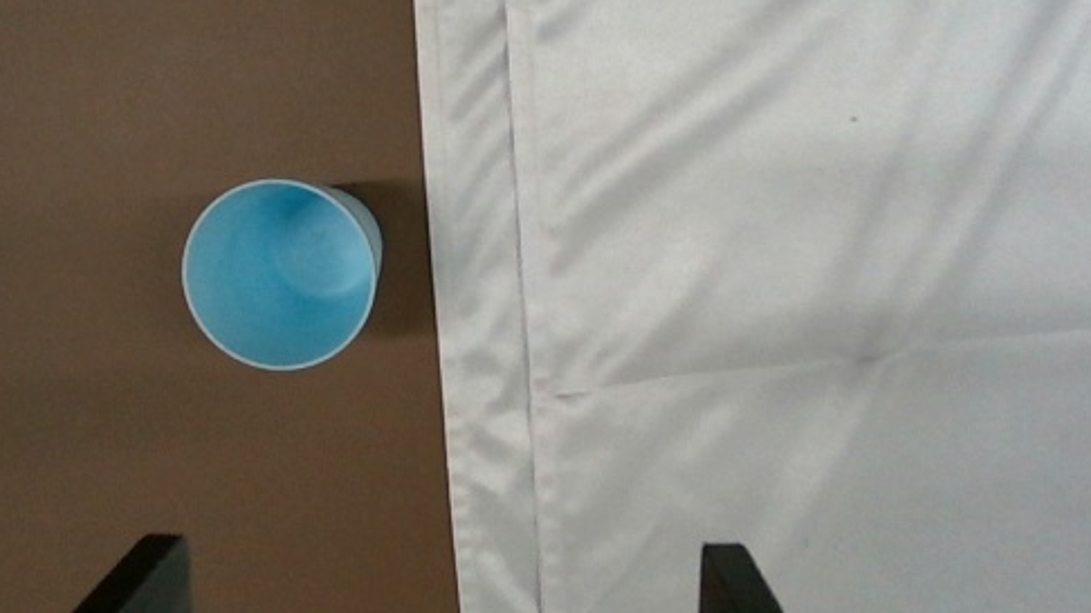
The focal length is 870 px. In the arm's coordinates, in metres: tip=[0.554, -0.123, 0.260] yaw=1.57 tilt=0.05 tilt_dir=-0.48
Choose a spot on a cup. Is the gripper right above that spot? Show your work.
Cup: at (281, 272)
Spot straight below the gripper: (492, 310)
Gap right in the image ≈ -0.102 m
Gap up in the image ≈ 0.020 m
Image right, in the arm's axes = (cos(yaw), sin(yaw)) = (cos(1.57), sin(1.57)) = (0.001, 1.000)
Image up, in the arm's axes = (-sin(yaw), cos(yaw)) = (-1.000, 0.001)
Move = gap right * image right + gap up * image up = -0.102 * (0.001, 1.000) + 0.020 * (-1.000, 0.001) = (-0.020, -0.102) m
New position = tip + move = (0.554, -0.123) + (-0.020, -0.102) = (0.534, -0.225) m
Length of the move = sqrt((-0.020)^2 + (-0.102)^2) = 0.104 m
Lined up (within 0.02 m)? 0.104 >= 0.02, so no
